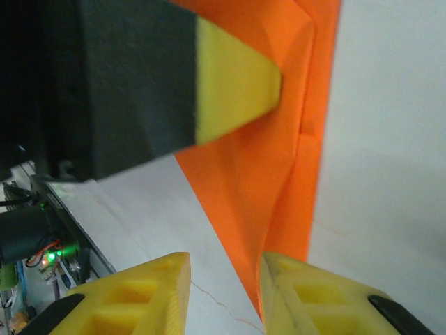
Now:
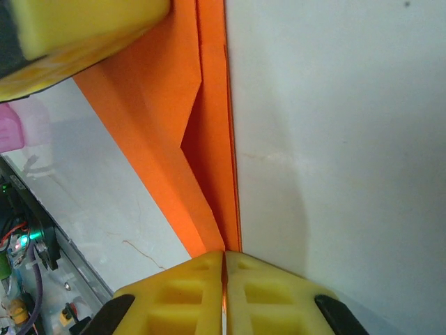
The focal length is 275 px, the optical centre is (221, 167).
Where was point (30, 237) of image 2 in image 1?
[57, 254]
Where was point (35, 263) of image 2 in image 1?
[55, 279]
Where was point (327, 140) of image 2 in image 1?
[404, 227]
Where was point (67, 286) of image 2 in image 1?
hidden
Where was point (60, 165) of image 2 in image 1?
[115, 195]
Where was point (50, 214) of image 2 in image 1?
[88, 235]
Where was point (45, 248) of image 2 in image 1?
[78, 268]
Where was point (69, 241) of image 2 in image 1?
[108, 265]
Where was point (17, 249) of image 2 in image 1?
[44, 265]
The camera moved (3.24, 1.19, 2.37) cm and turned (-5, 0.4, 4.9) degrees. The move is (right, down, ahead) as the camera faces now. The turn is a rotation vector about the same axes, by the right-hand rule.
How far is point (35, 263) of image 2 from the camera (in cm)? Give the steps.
Match in image 1: (55, 279)
Lens distortion: small
Without the rotation = (55, 279) rotated by (5, -0.4, -4.9) degrees = (67, 266)
Parallax in x = 67 - 35 = 32 px
Pixels from centre = 67 - 221 = -154 px
Depth = (focal length · move right - pixels from centre · move ahead) / parallax = (275 · 3.24 - (-154) · 2.37) / 32 = (891 - (-364.98)) / 32 = 1255.98 / 32 = 39.2 cm
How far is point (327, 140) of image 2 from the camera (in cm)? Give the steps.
Match in image 1: (404, 227)
Lens distortion: small
Without the rotation = (404, 227) rotated by (5, -0.4, -4.9) degrees = (402, 187)
Parallax in x = 402 - 327 = 75 px
Pixels from centre = 402 - 221 = 181 px
Depth = (focal length · move right - pixels from centre · move ahead) / parallax = (275 · 3.24 - 181 · 2.37) / 75 = (891 - 428.97) / 75 = 462.03 / 75 = 6.2 cm
